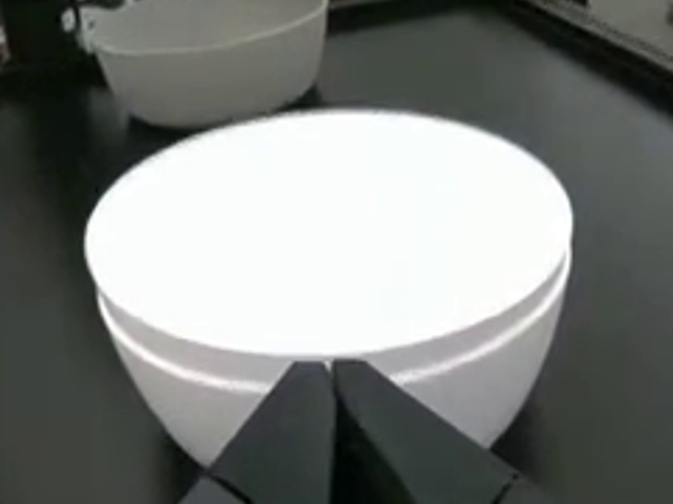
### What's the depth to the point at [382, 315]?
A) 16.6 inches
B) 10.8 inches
B

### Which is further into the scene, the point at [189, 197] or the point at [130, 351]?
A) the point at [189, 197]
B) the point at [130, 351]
A

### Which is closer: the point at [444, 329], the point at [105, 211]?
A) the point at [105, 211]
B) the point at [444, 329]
B

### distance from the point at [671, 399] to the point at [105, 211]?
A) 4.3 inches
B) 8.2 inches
B

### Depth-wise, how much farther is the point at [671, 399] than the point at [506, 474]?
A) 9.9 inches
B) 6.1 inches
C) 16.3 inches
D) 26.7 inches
A

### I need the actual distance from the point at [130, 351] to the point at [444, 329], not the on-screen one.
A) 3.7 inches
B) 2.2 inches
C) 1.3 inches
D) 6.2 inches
A

